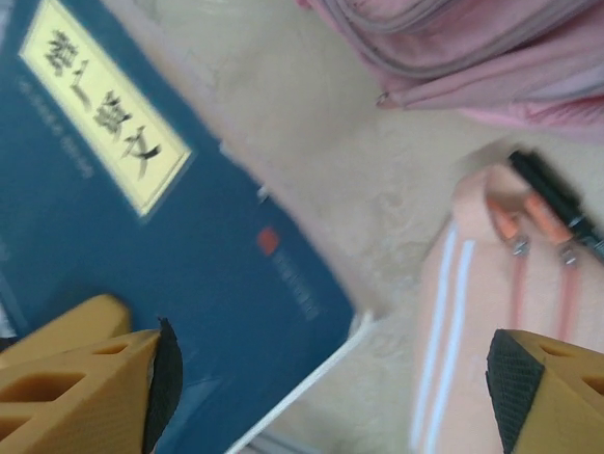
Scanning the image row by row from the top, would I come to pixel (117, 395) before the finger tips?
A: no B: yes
A
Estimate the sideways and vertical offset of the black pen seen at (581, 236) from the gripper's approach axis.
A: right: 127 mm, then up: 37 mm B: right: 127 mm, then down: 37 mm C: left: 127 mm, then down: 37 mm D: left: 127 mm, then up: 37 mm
B
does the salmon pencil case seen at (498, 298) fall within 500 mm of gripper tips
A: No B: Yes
B
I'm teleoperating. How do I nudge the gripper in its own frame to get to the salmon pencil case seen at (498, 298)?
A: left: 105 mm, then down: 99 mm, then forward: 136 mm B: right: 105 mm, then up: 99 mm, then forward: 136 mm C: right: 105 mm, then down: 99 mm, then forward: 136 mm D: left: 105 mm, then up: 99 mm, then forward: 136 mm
C
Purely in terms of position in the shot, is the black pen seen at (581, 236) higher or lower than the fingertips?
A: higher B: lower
A
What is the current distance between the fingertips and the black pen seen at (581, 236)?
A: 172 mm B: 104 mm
A
